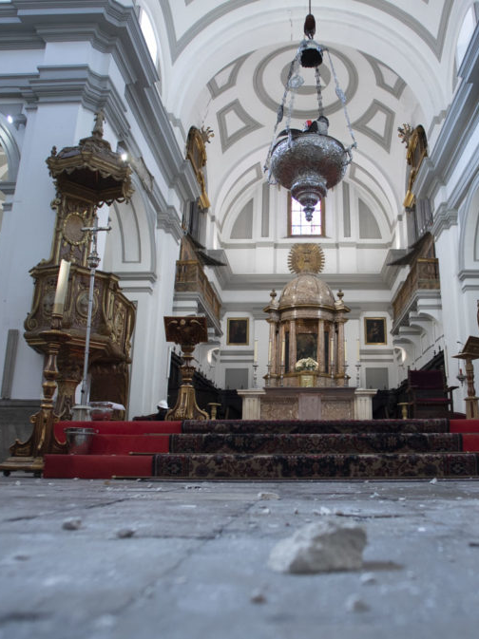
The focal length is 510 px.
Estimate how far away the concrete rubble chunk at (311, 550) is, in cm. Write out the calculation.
Edges: (270, 552), (367, 544)
Actual size ≈ 16.4 cm
Size in pixels = √((367 - 270)² + (552 - 544)²) = 97 px
Depth = focal length × actual size / size in pixels = 510 × 16.4 / 97 = 86.2 cm
